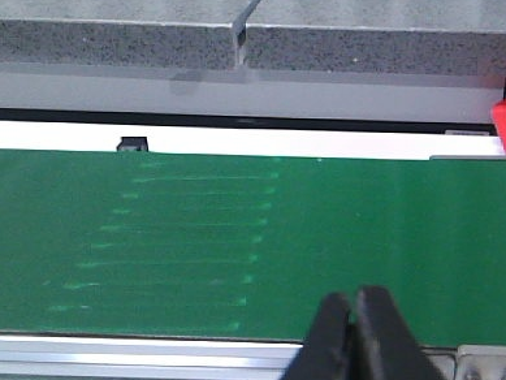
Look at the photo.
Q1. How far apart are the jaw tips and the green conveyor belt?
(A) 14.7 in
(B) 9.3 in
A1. (B)

